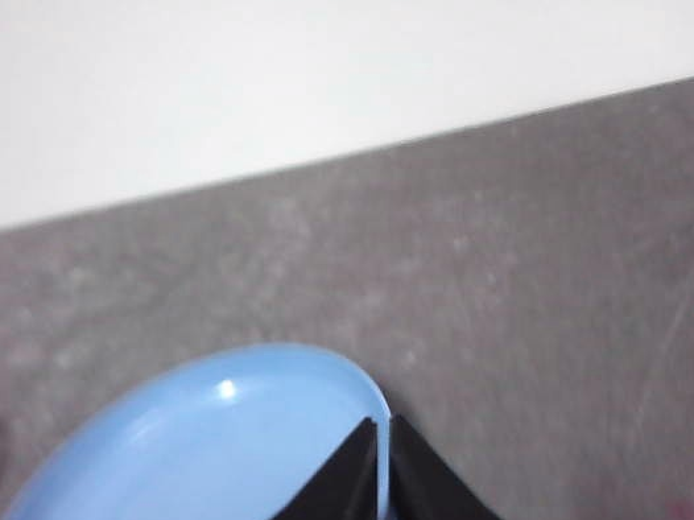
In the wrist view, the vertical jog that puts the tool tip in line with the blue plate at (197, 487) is 14 centimeters down.
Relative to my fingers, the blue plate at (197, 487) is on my left.
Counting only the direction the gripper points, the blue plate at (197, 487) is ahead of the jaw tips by 15 centimeters.
